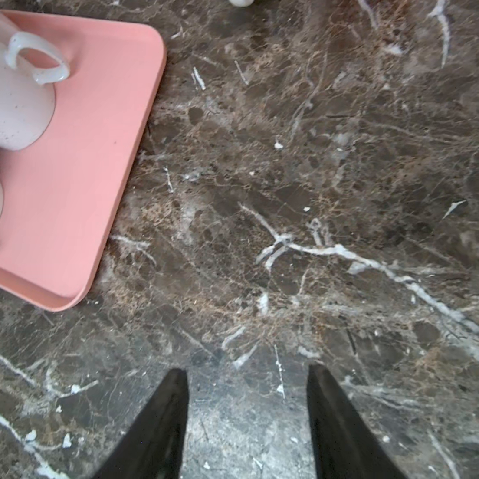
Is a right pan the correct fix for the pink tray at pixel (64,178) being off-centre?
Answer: no
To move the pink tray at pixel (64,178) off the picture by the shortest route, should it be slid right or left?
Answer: left
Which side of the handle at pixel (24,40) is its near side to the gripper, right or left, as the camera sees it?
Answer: right
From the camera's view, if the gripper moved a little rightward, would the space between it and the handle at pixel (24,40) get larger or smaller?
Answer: larger
